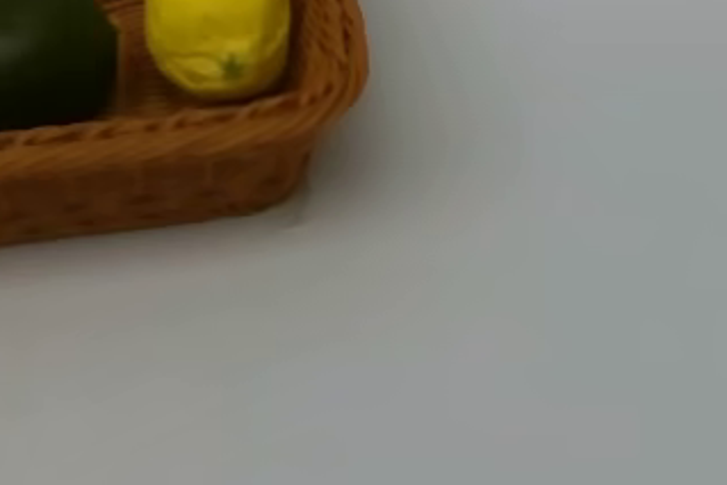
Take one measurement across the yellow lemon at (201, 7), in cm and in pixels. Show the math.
Real size ≈ 5.6 cm
Opposite edges: (146, 7), (290, 7)
Size in the image = 290 − 146 = 144 px
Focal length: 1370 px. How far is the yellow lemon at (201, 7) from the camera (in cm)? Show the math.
Distance = focal length × real size ÷ size in the image = 1370 × 5.6 ÷ 144 = 53.3 cm
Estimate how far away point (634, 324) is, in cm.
51.4
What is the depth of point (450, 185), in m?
0.570
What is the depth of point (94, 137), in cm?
48.6
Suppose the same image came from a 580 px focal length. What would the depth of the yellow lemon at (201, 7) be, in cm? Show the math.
Distance = focal length × real size ÷ size in the image = 580 × 5.6 ÷ 144 = 22.6 cm
